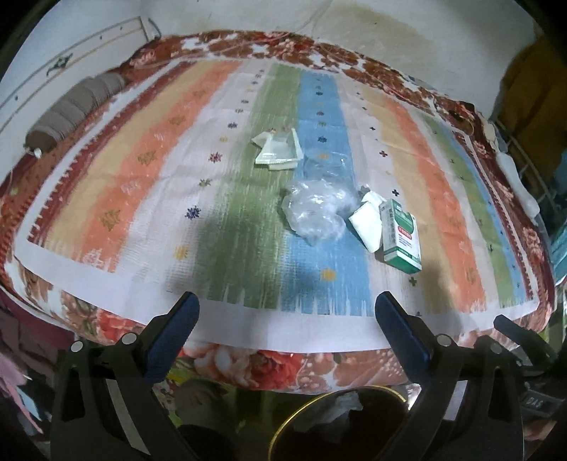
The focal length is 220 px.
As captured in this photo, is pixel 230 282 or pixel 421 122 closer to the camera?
pixel 230 282

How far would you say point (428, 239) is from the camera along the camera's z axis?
34.0 cm

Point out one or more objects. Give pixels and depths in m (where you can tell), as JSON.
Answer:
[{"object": "folded white paper", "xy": [367, 223], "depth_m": 0.295}, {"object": "crumpled clear plastic bag", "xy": [314, 212]}, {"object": "green-and-white carton", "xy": [400, 235], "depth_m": 0.275}, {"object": "brown ribbed bolster", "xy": [71, 113]}, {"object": "bed", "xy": [117, 198], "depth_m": 0.263}, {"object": "pale folded wrapper", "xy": [278, 152], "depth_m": 0.318}]

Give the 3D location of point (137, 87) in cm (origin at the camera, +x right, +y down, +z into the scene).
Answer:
(-48.4, -47.6, 45.8)

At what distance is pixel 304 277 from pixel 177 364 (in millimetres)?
193

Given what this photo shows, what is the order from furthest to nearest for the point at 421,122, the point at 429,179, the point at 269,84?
the point at 421,122 → the point at 269,84 → the point at 429,179

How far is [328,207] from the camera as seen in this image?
0.241 metres

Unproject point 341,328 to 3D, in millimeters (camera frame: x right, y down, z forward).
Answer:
(64, 111, 236)

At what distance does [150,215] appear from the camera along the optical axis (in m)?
0.263

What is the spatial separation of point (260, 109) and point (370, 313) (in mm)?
464

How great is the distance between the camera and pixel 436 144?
0.565m

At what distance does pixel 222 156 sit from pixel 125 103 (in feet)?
1.416

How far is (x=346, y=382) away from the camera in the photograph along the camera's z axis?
0.219 metres

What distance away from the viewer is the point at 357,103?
55.2 centimetres

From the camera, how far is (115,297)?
0.648ft

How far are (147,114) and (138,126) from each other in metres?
0.056

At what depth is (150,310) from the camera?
20.4cm

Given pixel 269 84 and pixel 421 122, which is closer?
pixel 269 84
